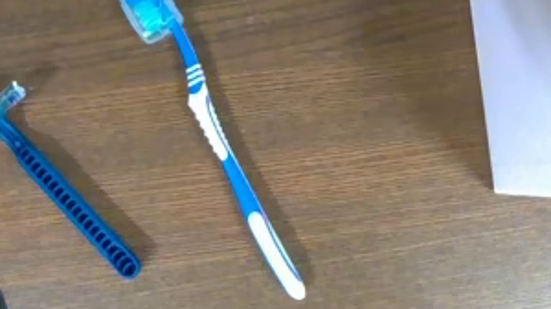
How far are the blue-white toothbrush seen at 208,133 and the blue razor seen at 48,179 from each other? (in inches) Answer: Around 3.3 in.
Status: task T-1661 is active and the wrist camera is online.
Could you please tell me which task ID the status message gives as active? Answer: T-1661
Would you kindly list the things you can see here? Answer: I can see a blue-and-white toothbrush, a blue razor and part of a white object on a brown wood-grain surface.
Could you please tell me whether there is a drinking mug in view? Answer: No, there isn't.
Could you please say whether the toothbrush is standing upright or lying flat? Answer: The toothbrush is lying flat on the surface.
